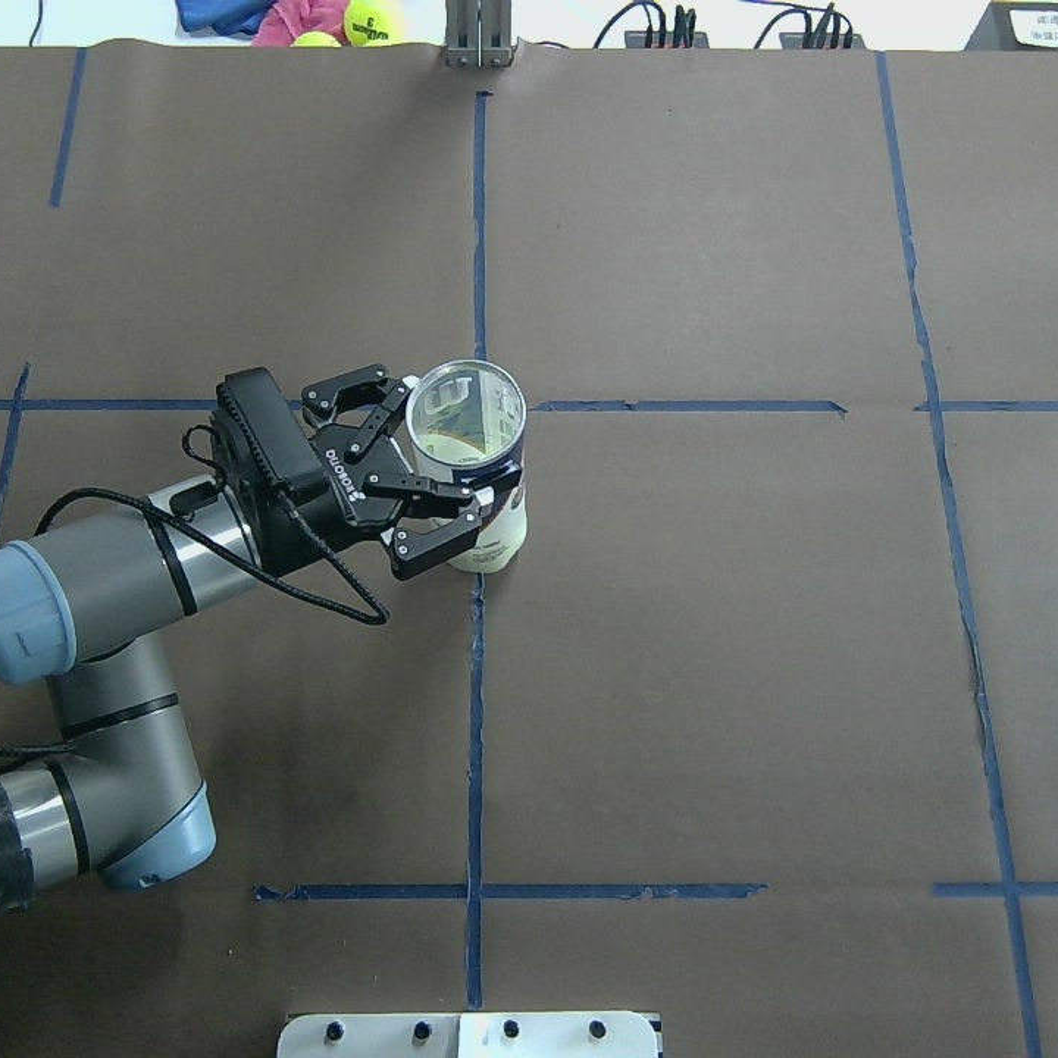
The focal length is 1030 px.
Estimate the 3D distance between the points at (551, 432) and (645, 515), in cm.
10.9
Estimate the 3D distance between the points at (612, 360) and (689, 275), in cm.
11.5
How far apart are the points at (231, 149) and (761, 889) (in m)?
0.810
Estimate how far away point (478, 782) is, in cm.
78.3
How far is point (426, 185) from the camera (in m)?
0.980
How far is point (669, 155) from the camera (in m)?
0.994
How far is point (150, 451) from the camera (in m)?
0.882
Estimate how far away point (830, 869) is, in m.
0.763
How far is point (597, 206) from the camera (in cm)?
97.6
